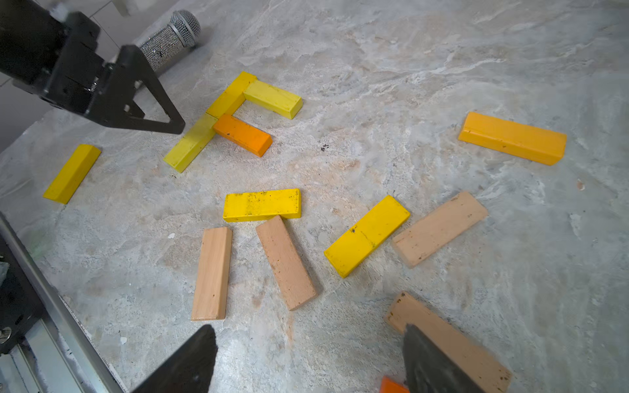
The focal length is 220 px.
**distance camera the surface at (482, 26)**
About 0.357 metres from the camera.

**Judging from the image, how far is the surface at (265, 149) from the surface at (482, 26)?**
I'd say 0.370 metres.

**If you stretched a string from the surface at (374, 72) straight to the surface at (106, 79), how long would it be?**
My estimate is 0.325 metres.

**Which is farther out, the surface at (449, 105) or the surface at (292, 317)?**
Farther: the surface at (449, 105)

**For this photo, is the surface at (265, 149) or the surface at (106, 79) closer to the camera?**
That's the surface at (106, 79).

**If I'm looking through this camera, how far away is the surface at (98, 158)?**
I'd say 0.345 metres.

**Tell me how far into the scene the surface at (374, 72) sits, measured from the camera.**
Maybe 0.347 metres.

